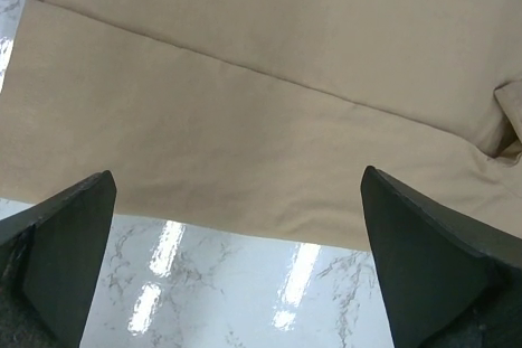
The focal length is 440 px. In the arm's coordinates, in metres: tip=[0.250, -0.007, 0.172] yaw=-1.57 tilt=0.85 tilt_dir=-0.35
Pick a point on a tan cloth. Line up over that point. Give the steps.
Tan cloth: pixel (261, 29)
Where the gripper would land: (152, 133)
Offset right in the image: about 0.080 m
Offset up in the image: about 0.073 m
Image right, in the arm's axes = (cos(yaw), sin(yaw)) = (cos(-1.57), sin(-1.57)) = (0.001, -1.000)
Image up, in the arm's axes = (-sin(yaw), cos(yaw)) = (1.000, 0.001)
Move = offset right * image right + offset up * image up = 0.080 * (0.001, -1.000) + 0.073 * (1.000, 0.001) = (0.073, -0.080) m
Target = tip + move = (0.250, -0.007) + (0.073, -0.080) = (0.323, -0.087) m
Distance to move = sqrt(0.073^2 + (-0.080)^2) = 0.108 m
Already lined up (within 0.02 m)? 0.108 >= 0.02, so no
